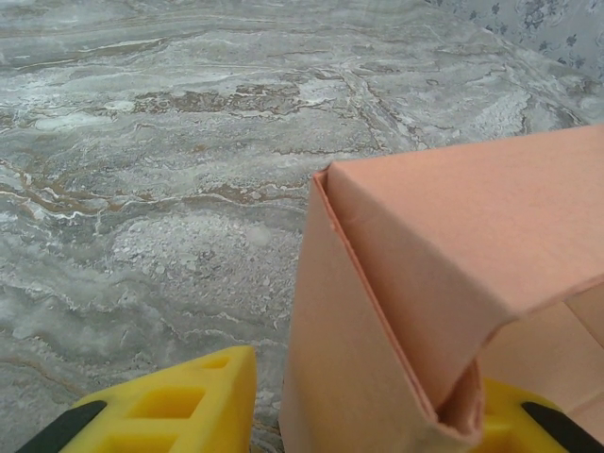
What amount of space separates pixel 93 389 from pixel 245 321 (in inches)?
2.22

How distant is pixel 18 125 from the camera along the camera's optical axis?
0.205m

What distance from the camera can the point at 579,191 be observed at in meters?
0.068

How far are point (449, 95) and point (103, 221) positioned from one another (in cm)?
29.9

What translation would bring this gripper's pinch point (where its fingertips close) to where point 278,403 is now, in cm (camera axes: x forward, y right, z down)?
(3.8, -1.1, 2.7)

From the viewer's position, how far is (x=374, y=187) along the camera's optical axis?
0.210ft

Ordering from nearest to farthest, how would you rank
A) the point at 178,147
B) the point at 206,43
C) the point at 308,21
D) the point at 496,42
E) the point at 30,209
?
the point at 30,209, the point at 178,147, the point at 206,43, the point at 308,21, the point at 496,42

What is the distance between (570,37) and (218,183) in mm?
538

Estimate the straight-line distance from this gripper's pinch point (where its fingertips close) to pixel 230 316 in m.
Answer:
0.066

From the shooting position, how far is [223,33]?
339 mm

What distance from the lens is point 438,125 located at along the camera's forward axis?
0.291m

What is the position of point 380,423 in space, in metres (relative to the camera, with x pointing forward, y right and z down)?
(0.060, 0.012, 0.032)

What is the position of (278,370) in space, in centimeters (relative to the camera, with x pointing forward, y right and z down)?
(13.9, -1.0, 5.4)

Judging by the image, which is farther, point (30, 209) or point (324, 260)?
point (30, 209)

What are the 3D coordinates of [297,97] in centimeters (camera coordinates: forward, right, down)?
(28.1, -0.7, -9.8)

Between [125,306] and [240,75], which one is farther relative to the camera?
[240,75]

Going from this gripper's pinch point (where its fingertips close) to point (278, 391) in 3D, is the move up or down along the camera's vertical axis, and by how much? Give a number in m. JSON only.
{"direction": "down", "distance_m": 0.024}

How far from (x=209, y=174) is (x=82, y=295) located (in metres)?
0.090

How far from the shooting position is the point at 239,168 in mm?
213

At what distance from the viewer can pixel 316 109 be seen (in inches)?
10.75

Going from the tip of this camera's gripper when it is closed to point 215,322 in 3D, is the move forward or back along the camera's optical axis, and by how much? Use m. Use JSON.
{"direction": "forward", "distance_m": 0.054}

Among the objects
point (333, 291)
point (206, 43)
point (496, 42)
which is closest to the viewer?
point (333, 291)

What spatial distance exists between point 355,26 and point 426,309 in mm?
434

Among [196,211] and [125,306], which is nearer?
[125,306]

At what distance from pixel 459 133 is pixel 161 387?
0.281m

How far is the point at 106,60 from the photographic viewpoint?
26.9cm

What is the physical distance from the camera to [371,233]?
6.3 cm
